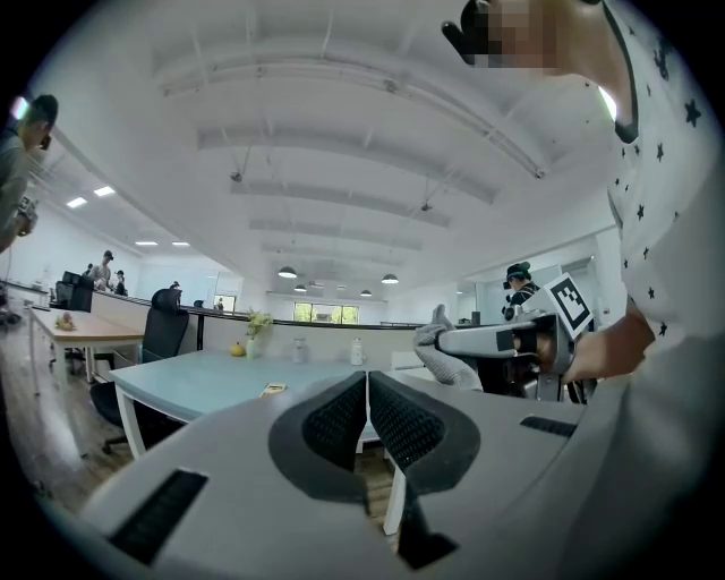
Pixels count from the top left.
Input: The cloth at pixel (x=442, y=358) and point (x=480, y=175): how much farther off is the second one?
Output: Measured from the camera, point (x=480, y=175) sits behind the cloth at pixel (x=442, y=358) by 7.6 ft.
Input: Would point (x=518, y=222) be farther from the viewpoint than point (x=305, y=326)? Return a boolean.
Output: True
Input: Point (x=420, y=151) is how far from the camera?
Output: From where the picture was taken, point (x=420, y=151) is about 7.5 ft away.
